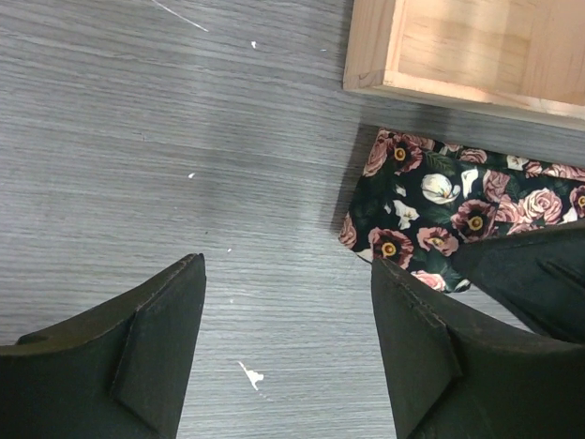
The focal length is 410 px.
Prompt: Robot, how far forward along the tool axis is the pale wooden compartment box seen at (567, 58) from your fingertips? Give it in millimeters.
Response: The fingertips would draw even with the pale wooden compartment box seen at (567, 58) after a forward move of 118 mm.

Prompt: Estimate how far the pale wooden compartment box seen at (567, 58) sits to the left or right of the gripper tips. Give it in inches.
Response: The horizontal offset in the image from the tool tip to the pale wooden compartment box seen at (567, 58) is 5.8 in right.

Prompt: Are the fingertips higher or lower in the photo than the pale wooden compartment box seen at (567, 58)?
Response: The fingertips are lower in the photo.

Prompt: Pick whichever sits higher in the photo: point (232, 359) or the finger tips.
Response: In the photo, the finger tips appear higher than point (232, 359).

